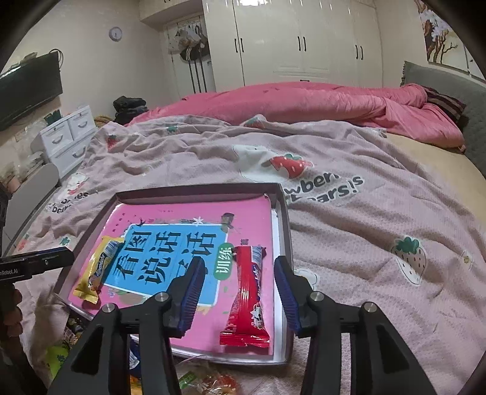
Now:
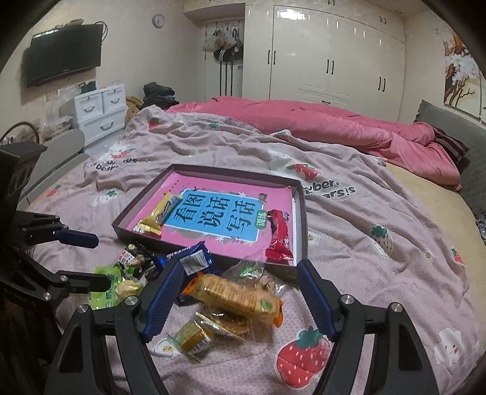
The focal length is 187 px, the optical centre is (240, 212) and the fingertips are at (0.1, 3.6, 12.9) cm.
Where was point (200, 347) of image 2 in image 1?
out of view
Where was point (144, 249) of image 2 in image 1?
[82, 324]
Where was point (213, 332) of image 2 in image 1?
out of view
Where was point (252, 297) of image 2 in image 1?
out of view
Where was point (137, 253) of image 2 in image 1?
[77, 330]
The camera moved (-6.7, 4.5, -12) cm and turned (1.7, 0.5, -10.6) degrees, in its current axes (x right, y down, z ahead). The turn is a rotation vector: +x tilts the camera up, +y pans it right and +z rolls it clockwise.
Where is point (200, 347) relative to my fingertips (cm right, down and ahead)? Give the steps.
Same point in image 1: out of view, so can't triangulate
Estimated depth ≈ 14.5 cm
Right of the camera ≈ -4.0 cm
Down from the camera ≈ 13.2 cm
Offset = (right, down, depth) − fingertips = (-4.0, 13.2, 14.5) − (0.1, 3.6, 12.9) = (-4.1, 9.6, 1.6) cm
Is that point where the fingertips would close? no
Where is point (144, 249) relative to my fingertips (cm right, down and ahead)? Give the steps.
Same point in image 1: (82, 324)
Lens distortion: too large to triangulate
Estimated depth ≈ 24.2 cm
Right of the camera ≈ -14.1 cm
Down from the camera ≈ 5.3 cm
Offset = (right, down, depth) − fingertips = (-14.1, 5.3, 24.2) − (0.1, 3.6, 12.9) = (-14.2, 1.7, 11.3) cm
Is that point where the fingertips would close? no
